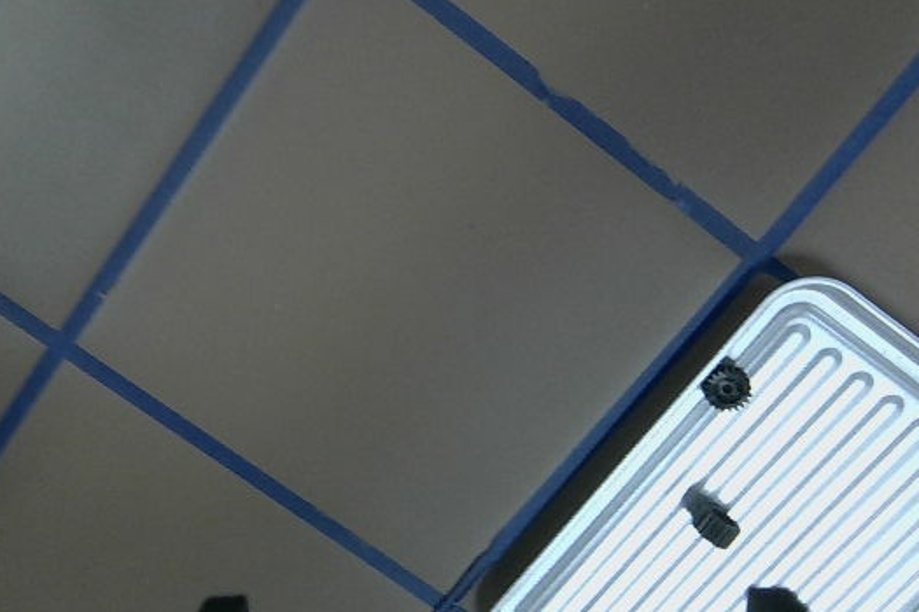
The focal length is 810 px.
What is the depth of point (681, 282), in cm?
38.2
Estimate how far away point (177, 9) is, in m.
0.364
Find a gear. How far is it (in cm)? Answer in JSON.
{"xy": [727, 387], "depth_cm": 38.2}
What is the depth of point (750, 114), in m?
0.361
